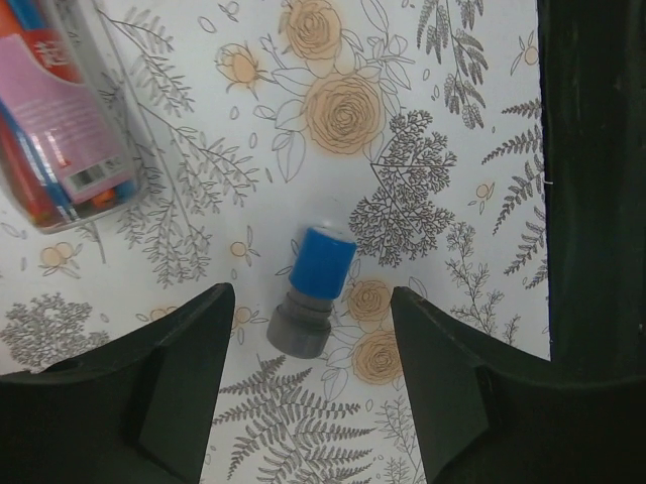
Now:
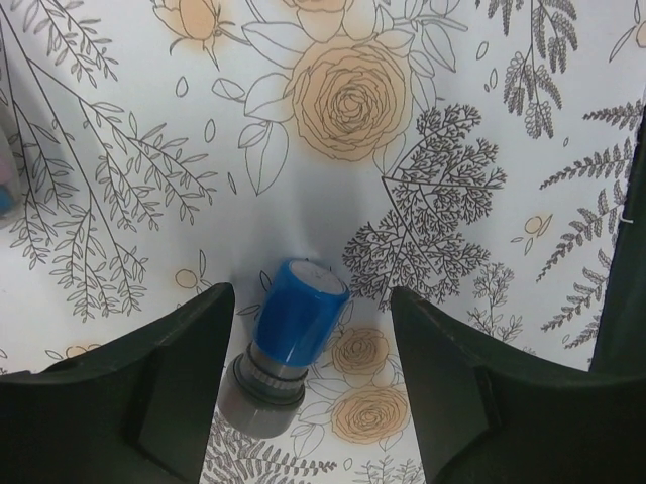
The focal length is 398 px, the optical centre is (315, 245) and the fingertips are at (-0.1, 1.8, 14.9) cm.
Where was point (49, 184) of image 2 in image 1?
[147, 184]
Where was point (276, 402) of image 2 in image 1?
[311, 328]
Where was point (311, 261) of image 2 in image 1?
[326, 228]
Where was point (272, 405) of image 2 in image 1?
[309, 330]
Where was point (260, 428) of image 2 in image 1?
[302, 348]
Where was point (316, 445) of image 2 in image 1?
[342, 388]
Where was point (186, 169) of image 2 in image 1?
[237, 168]
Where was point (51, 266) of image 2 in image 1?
[144, 245]
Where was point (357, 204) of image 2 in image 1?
[355, 184]
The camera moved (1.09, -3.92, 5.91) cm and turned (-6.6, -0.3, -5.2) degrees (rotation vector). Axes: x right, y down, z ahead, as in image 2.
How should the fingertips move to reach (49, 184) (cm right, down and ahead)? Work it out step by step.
In image 1: (147, 184)
Lens distortion: small
Without the rotation = (147, 184) rotated by (6.6, 0.3, 5.2) degrees = (153, 121)
Shift in x = 153 - 49 = 104 px
Pixels from centre = 153 - 315 = -162 px
Depth = (focal length × move right - pixels from centre × move ahead) / shift = (398 × 1.09 - (-162) × 5.91) / 104 = (433.82 - (-957.42)) / 104 = 1391.24 / 104 = 13.4 cm
Right of the camera ≈ -9.1 cm
Down from the camera ≈ -2.1 cm
From the fingertips = (right, down, depth) - fingertips = (-9.1, -2.1, 13.4) - (-0.1, 1.8, 14.9) = (-9.0, -3.9, -1.5) cm
Would the fingertips close on that exact spot? no
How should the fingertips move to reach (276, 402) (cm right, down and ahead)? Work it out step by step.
In image 1: (311, 328)
Lens distortion: small
Without the rotation = (311, 328) rotated by (6.6, 0.3, 5.2) degrees = (308, 281)
Shift in y = 281 - 402 = -121 px
Pixels from centre = 281 - 245 = 36 px
Depth = (focal length × move down - pixels from centre × move ahead) / shift = (398 × (-3.92) - 36 × 5.91) / (-121) = (-1560.16 - 212.76) / (-121) = -1772.92 / (-121) = 14.7 cm
Right of the camera = (x - centre x) × depth / focal length = (276 - 315) × 14.7 / 398 = -1.4 cm
Down from the camera = (y - centre y) × depth / focal length = (402 - 245) × 14.7 / 398 = 5.8 cm
From the fingertips = (right, down, depth) - fingertips = (-1.4, 5.8, 14.7) - (-0.1, 1.8, 14.9) = (-1.3, 4.0, -0.2) cm
Would the fingertips close on that exact spot? no
